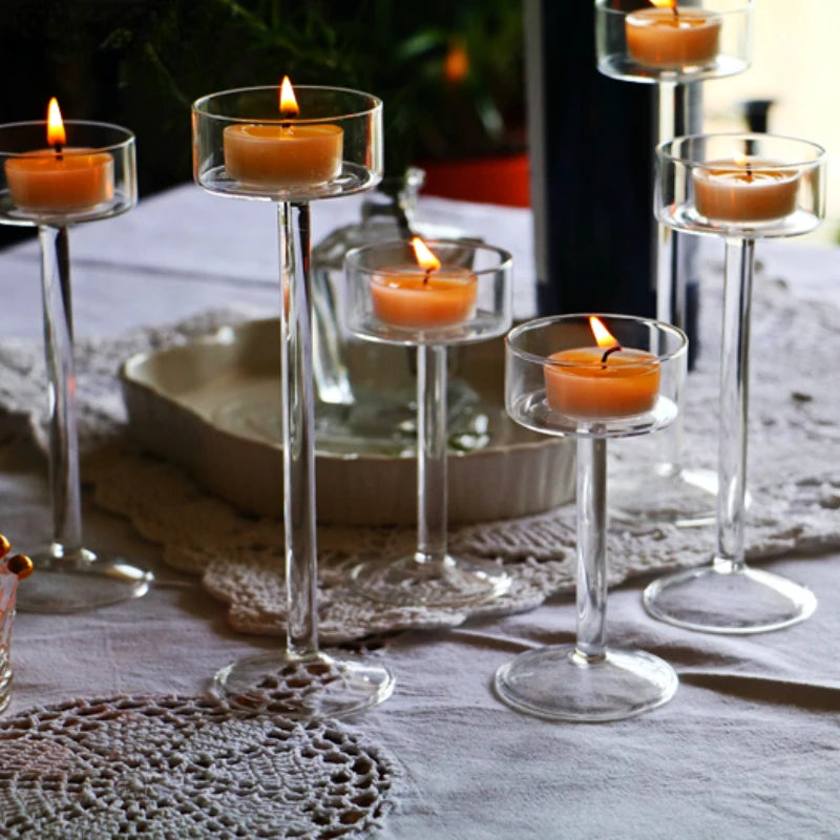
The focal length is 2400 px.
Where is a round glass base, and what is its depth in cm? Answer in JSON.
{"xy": [585, 685], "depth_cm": 80.3}
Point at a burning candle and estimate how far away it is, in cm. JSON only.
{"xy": [284, 149], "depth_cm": 75.1}
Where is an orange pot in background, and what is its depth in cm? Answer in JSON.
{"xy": [481, 180], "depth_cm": 172.5}
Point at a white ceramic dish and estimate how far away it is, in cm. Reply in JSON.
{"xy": [351, 480], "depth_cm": 92.2}
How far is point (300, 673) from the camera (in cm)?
81.8
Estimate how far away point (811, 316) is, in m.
1.179
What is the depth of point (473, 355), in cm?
106.2
